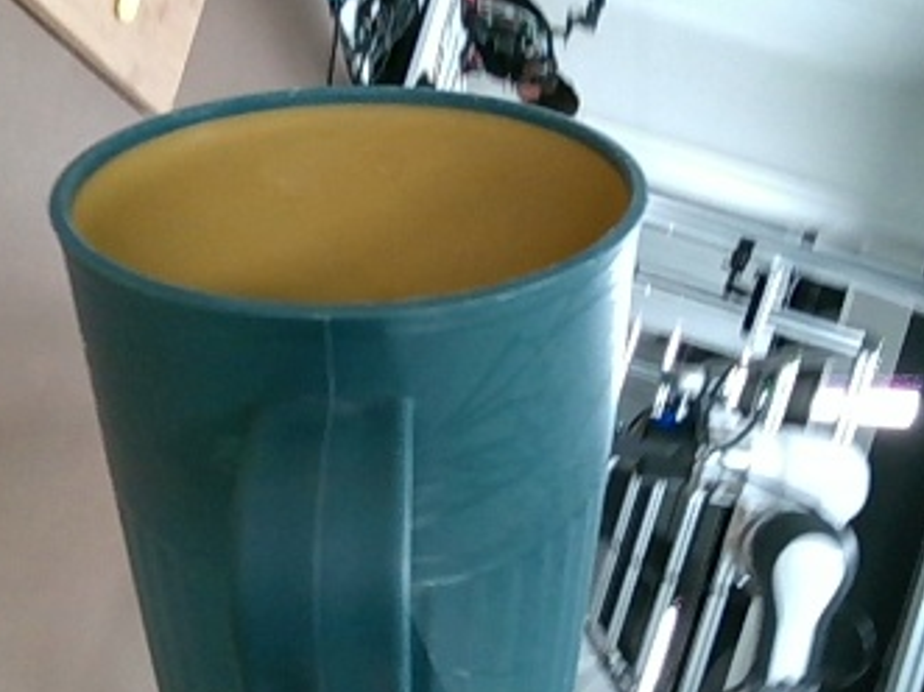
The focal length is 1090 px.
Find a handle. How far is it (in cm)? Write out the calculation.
Pixel: (325, 472)
Edge pixels: (244, 672), (408, 672)
Apparent size = 408 − 244 = 164 px
Physical size ≈ 1.6 cm
Depth = focal length × physical size ÷ apparent size = 1090 × 1.6 ÷ 164 = 10.6 cm
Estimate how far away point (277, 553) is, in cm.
10.2
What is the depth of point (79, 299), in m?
0.123
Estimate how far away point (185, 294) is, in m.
0.110
